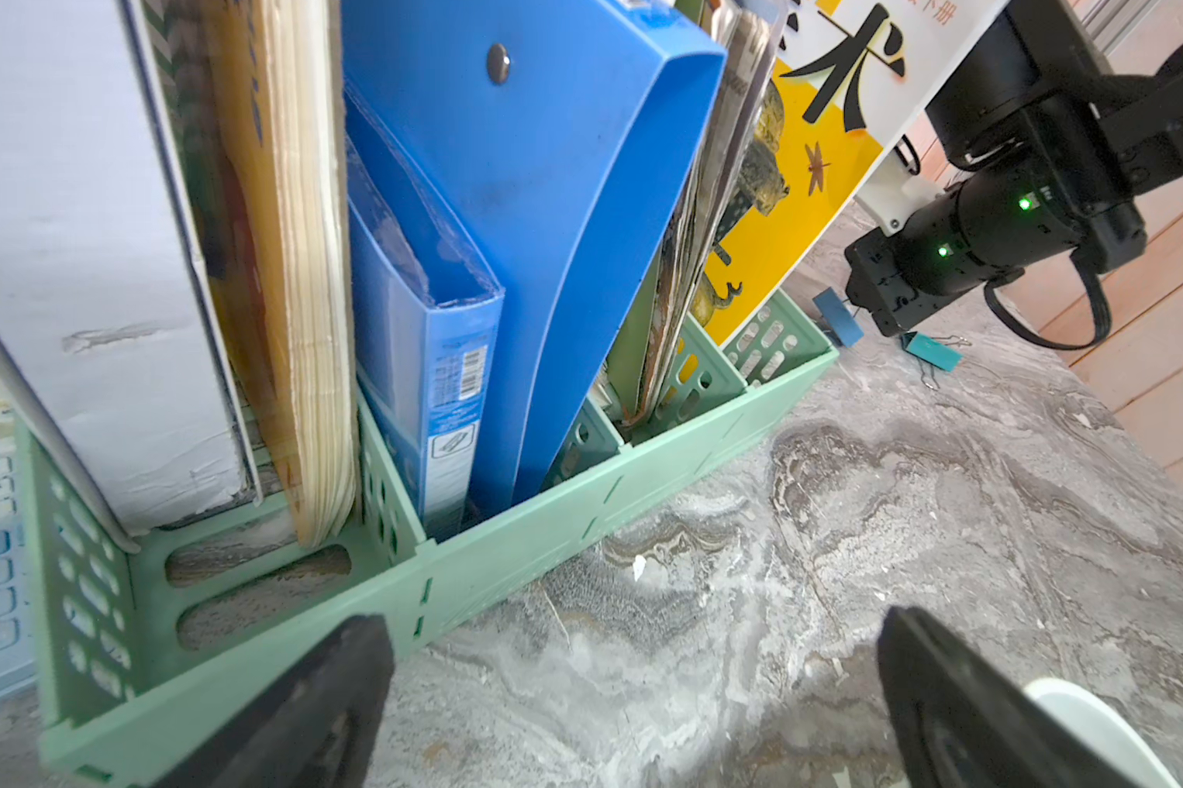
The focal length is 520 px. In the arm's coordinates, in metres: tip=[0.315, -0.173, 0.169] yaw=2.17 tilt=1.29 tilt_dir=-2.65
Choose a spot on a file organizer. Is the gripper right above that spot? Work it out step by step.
File organizer: pixel (112, 683)
Spot straight below the gripper: (494, 774)
Gap right in the image ≈ -0.115 m
Gap up in the image ≈ 0.007 m
Image right, in the arm's axes = (cos(yaw), sin(yaw)) = (cos(2.17), sin(2.17)) = (-0.564, 0.826)
Image up, in the arm's axes = (-sin(yaw), cos(yaw)) = (-0.826, -0.564)
Move = gap right × image right + gap up × image up = -0.115 × (-0.564, 0.826) + 0.007 × (-0.826, -0.564) = (0.059, -0.099) m
Target = tip + move = (0.315, -0.173) + (0.059, -0.099) = (0.374, -0.272) m
Distance to move = √(0.059² + (-0.099)²) = 0.115 m
Lined up (within 0.02 m)? 0.115 ≥ 0.02, so no
